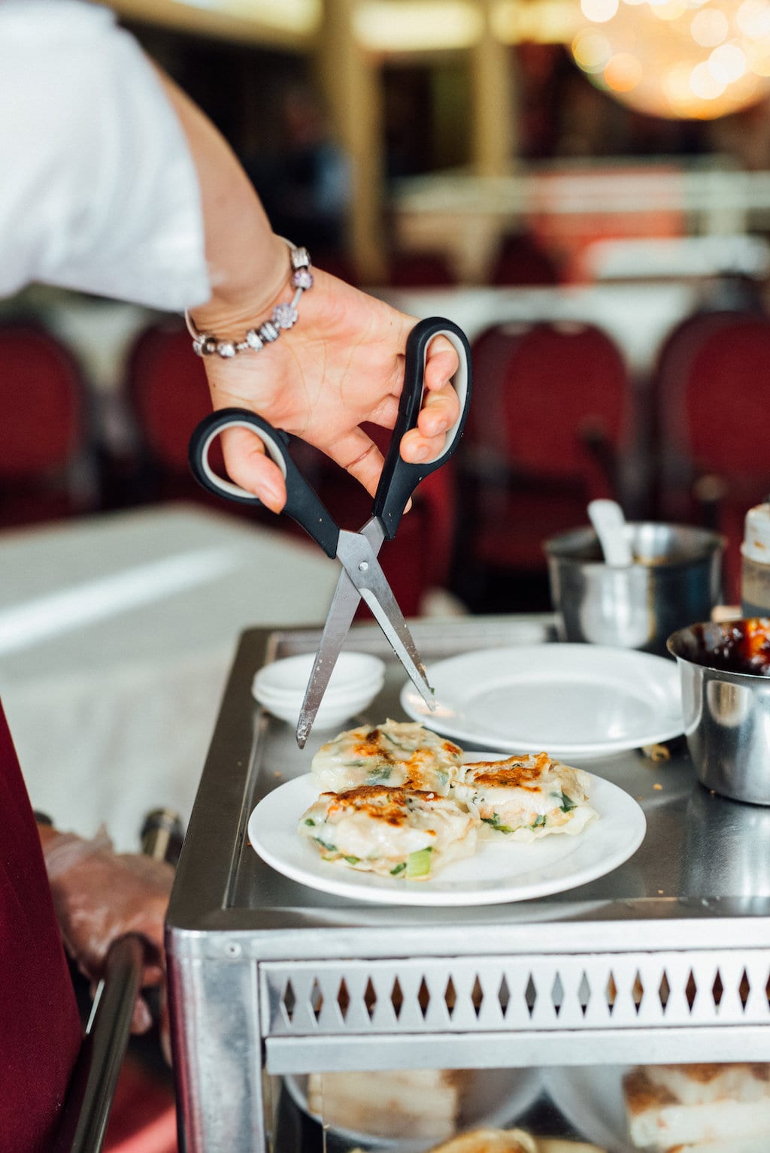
Estimate the actual length of the empty white plate located at (553,700).
0.159 metres

If I drew a straight line from the stainless steel bowl located at (636,586) to the empty white plate located at (553,700), how long would it be?
0.097 metres

Quick one: is the scissors located at (372,531) under 0.08 metres wide?
Nope

From the image, estimate how long the scissors located at (372,531) really is.
0.229 metres

